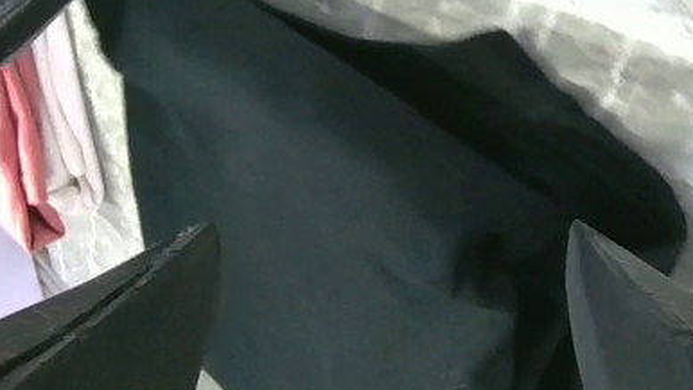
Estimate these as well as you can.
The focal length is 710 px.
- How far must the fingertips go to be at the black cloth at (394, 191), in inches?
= 1.6
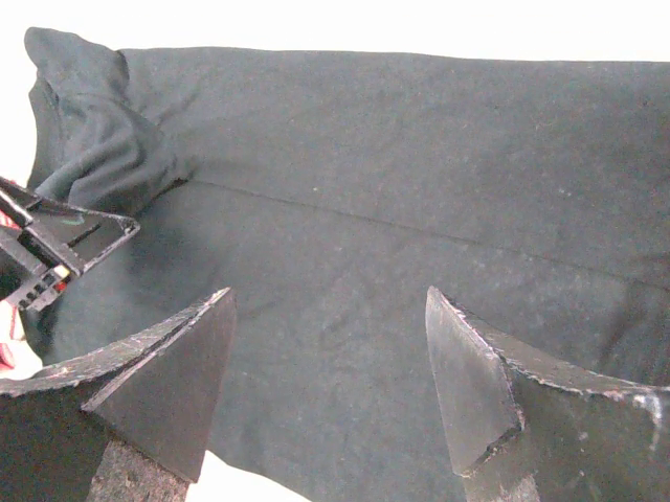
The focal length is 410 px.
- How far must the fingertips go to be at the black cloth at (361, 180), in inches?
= 7.1
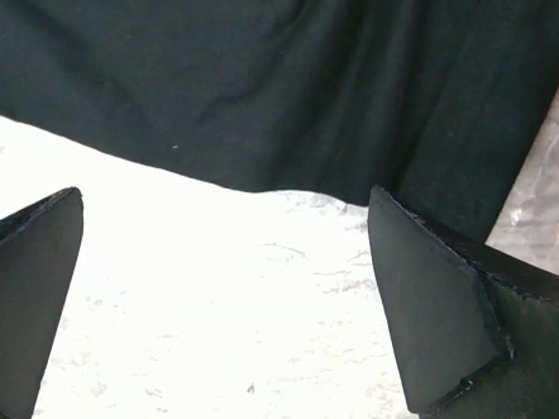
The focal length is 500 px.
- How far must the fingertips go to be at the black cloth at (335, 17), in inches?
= 4.3
